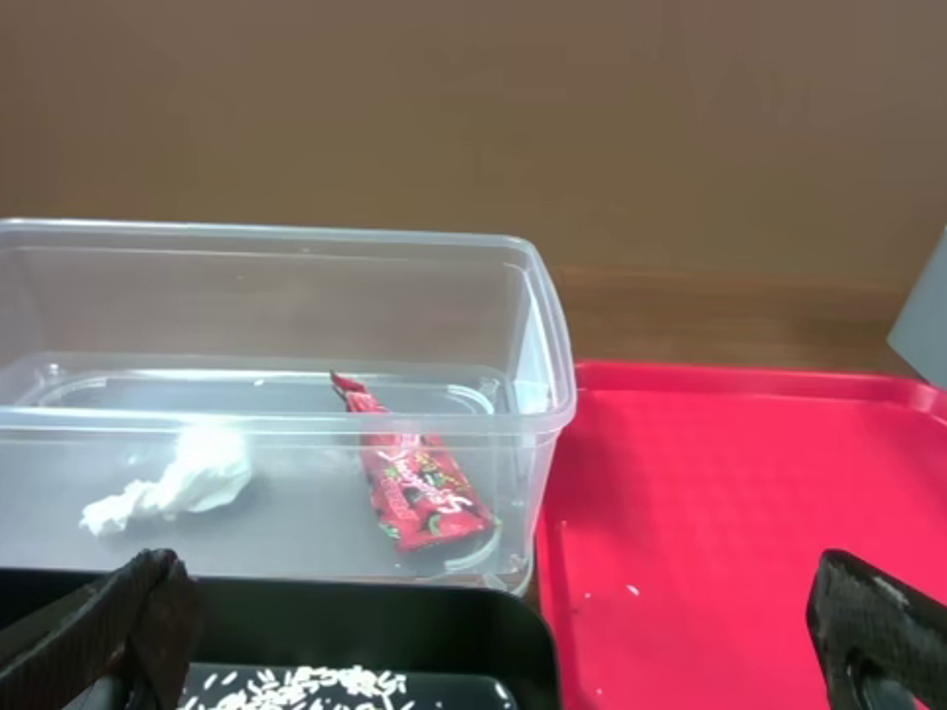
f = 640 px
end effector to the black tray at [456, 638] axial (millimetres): 107
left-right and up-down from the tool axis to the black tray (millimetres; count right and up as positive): [-18, -139]
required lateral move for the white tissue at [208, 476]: left
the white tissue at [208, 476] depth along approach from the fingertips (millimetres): 180
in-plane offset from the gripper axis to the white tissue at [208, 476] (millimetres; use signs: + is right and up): [-142, -115]
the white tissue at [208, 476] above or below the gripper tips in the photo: above
